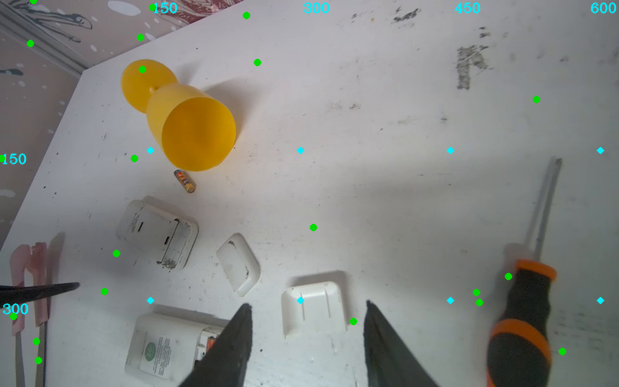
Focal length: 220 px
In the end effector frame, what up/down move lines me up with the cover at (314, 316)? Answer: Estimate: 83mm down.
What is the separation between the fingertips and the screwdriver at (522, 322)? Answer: Around 131mm, I'd say.
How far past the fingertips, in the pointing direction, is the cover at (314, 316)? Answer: 56mm more.
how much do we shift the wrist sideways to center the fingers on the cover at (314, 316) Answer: 7mm to the right, more or less.
